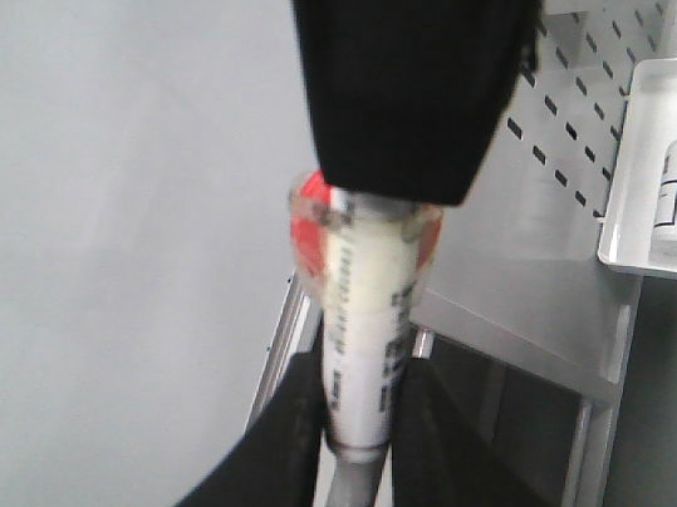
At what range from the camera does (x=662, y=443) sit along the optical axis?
834mm

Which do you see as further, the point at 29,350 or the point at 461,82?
the point at 29,350

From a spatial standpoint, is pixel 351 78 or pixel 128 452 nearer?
pixel 351 78

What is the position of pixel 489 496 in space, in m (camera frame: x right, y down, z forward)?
(0.017, 0.028, 0.072)

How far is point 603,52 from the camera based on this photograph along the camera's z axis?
0.49 meters

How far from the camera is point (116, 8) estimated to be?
197 mm

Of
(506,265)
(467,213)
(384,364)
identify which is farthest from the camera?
(506,265)

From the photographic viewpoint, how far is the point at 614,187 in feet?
1.73

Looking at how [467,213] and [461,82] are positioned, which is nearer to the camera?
[461,82]

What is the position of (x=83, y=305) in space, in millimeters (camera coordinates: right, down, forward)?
(-79, 16, 198)

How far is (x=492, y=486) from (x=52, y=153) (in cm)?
16.3

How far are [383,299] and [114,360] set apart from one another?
0.13 metres

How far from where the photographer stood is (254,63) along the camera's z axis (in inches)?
9.31

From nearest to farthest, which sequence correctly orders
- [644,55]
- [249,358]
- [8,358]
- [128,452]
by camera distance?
[8,358], [128,452], [249,358], [644,55]

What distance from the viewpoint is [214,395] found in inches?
9.35

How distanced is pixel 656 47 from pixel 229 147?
1.706 ft

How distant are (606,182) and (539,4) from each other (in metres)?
0.49

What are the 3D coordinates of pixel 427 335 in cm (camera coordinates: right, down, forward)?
(4.8, 4.4, 33.6)

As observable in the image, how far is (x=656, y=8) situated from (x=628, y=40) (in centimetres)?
8.0

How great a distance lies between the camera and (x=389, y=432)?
0.11 meters

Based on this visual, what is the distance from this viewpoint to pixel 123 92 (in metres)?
0.20

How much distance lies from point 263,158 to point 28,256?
0.302ft

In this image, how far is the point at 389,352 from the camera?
10.7cm
